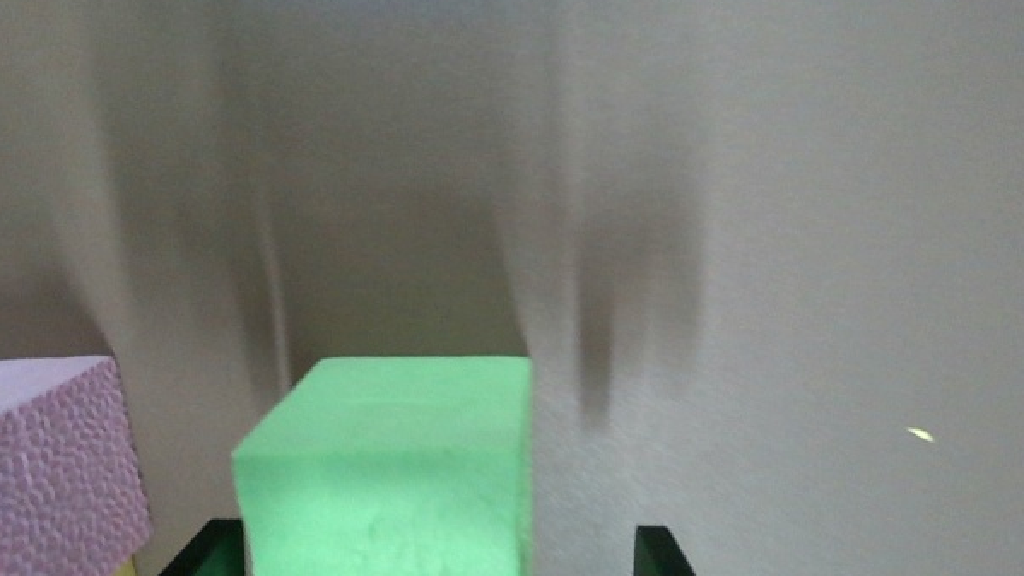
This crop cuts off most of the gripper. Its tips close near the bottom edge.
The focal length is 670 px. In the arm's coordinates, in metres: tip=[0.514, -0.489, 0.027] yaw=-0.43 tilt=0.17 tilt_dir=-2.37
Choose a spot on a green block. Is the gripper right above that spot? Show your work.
Green block: at (388, 525)
Going straight down, the gripper lands at: (440, 560)
Offset right in the image ≈ -0.005 m
Offset up in the image ≈ 0.030 m
Image right, in the arm's axes = (cos(yaw), sin(yaw)) = (cos(-0.43), sin(-0.43)) = (0.909, -0.417)
Image up, in the arm's axes = (-sin(yaw), cos(yaw)) = (0.417, 0.909)
Move = offset right × image right + offset up × image up = -0.005 × (0.909, -0.417) + 0.030 × (0.417, 0.909) = (0.008, 0.029) m
New position = tip + move = (0.514, -0.489) + (0.008, 0.029) = (0.522, -0.460) m
Distance to move = √(0.008² + 0.029²) = 0.030 m
Lined up (within 0.02 m)? 0.030 ≥ 0.02, so no
